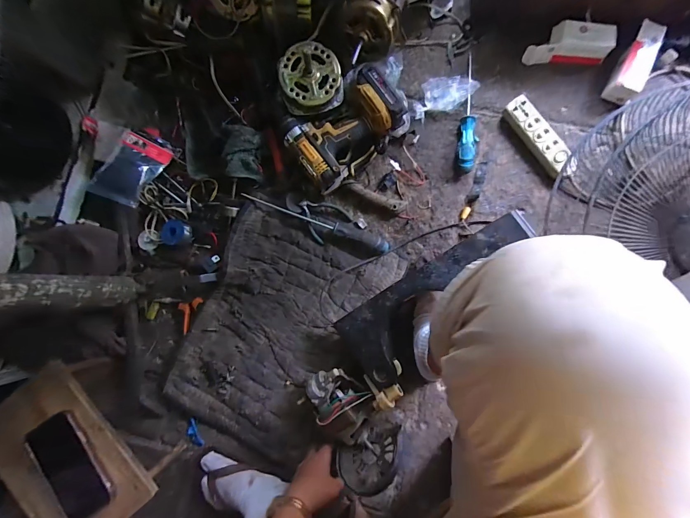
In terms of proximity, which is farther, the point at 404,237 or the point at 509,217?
the point at 404,237

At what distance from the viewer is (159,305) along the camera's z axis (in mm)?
675

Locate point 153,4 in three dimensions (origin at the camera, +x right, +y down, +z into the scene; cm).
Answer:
(-36.3, -48.1, 58.3)

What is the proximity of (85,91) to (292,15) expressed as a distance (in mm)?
438

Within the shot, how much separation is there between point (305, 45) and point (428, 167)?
0.326m

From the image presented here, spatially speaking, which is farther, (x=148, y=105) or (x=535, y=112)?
(x=148, y=105)

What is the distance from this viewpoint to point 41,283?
435 millimetres

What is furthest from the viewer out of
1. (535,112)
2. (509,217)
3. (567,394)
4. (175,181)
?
(175,181)

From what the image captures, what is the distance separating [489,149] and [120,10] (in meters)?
0.817

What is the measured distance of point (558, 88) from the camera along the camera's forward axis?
61.6 cm

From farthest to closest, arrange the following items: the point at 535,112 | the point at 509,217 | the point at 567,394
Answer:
the point at 535,112, the point at 509,217, the point at 567,394

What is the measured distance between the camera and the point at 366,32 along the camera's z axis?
56.0 centimetres

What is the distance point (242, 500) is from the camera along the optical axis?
536 mm

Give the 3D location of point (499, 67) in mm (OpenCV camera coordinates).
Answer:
(319, -395, 637)

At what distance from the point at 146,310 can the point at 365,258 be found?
47.8cm

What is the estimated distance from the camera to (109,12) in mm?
627

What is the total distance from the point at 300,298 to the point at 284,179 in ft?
0.822

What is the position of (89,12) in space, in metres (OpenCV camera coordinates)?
(-0.499, -0.481, 0.602)

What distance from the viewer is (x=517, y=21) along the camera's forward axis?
0.590 m

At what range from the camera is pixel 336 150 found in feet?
1.922

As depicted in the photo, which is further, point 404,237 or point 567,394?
point 404,237

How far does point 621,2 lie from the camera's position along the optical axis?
0.552 meters

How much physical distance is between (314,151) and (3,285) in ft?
1.595
